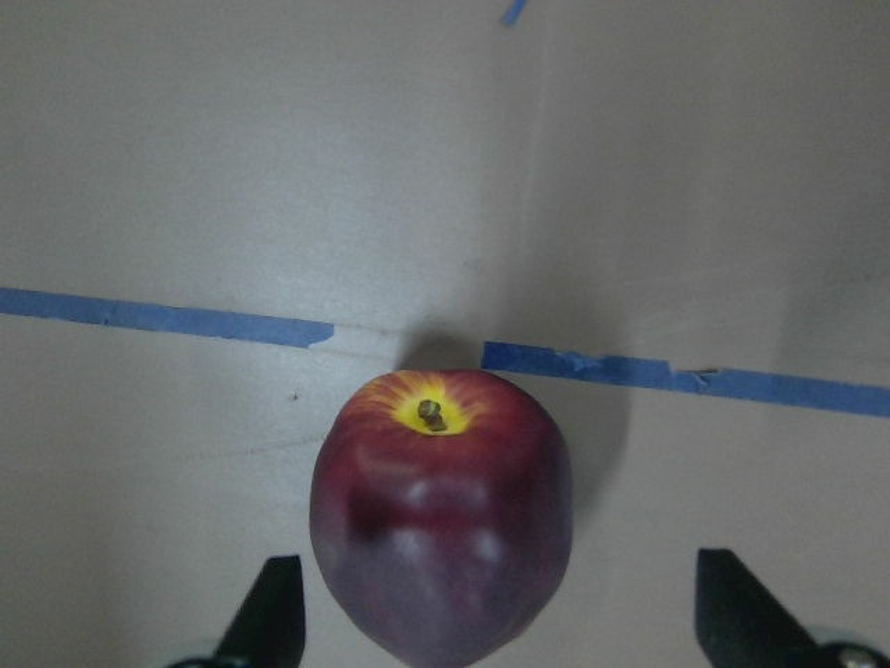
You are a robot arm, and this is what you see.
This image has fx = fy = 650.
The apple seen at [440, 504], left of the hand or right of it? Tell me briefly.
The lateral correction needed for the apple seen at [440, 504] is to the left.
